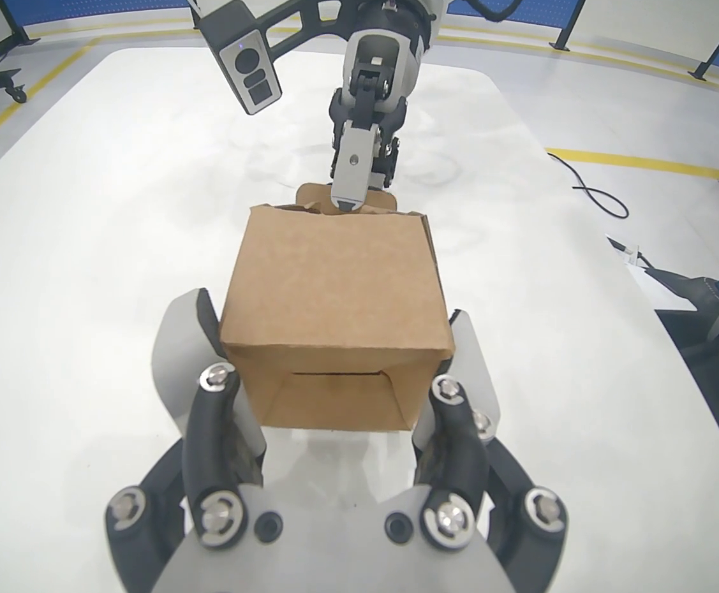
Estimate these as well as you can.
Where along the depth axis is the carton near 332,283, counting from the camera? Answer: Around 11.6 centimeters
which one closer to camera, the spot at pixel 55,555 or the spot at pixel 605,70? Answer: The spot at pixel 55,555
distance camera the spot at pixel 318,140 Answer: Around 33.0 centimeters
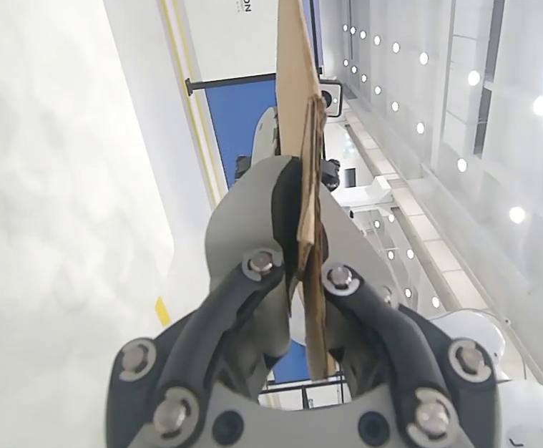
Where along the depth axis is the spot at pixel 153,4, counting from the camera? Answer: Around 234.6 centimeters
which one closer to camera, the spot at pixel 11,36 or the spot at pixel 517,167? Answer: The spot at pixel 11,36
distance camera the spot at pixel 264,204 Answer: Around 10.9 centimeters
